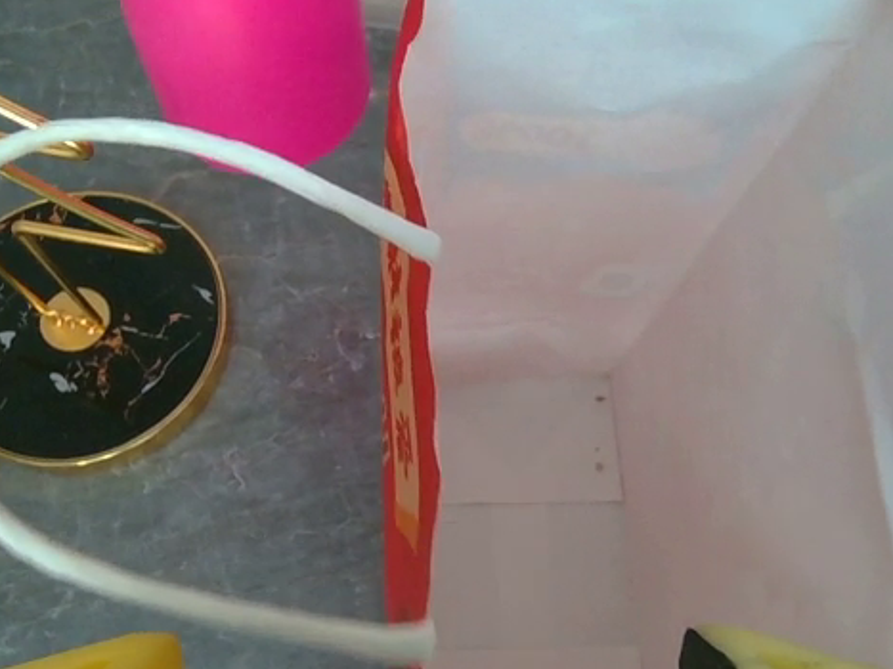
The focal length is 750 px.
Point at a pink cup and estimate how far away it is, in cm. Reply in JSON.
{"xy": [241, 14], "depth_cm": 21.9}
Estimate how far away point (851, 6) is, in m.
0.17
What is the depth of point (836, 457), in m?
0.20
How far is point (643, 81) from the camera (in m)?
0.20
